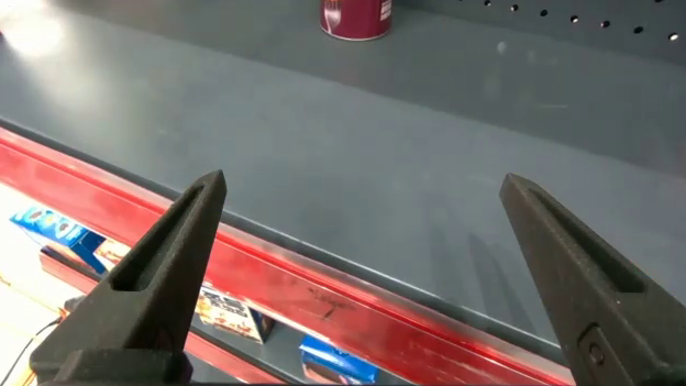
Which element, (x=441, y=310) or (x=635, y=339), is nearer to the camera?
(x=635, y=339)

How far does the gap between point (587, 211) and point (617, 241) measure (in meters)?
0.023

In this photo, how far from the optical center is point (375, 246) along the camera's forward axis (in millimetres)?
208

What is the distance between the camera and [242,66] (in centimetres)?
30.3

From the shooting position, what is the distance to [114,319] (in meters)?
0.068

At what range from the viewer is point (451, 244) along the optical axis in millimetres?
211

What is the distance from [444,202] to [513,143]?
75mm

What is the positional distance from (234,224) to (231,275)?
0.098 ft

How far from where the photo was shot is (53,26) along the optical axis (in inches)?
13.39

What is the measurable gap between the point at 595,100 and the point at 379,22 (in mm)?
194

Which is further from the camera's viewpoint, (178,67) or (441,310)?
(178,67)

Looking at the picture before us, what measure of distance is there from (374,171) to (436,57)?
0.145 meters

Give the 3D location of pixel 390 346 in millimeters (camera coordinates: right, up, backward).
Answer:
(25, -80, -186)

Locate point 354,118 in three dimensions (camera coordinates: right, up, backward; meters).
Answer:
(0.008, 0.056, -0.270)

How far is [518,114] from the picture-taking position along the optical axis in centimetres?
27.2

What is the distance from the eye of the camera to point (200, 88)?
28.4 cm

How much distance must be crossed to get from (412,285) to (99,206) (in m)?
0.201

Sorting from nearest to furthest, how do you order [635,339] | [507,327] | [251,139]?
[635,339]
[507,327]
[251,139]

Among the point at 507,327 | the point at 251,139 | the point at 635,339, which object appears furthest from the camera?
the point at 251,139

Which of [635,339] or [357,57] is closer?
[635,339]

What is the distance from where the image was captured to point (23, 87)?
0.917 ft

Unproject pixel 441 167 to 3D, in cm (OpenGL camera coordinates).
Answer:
(6.6, 1.7, -24.3)

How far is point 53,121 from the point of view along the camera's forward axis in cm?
25.7
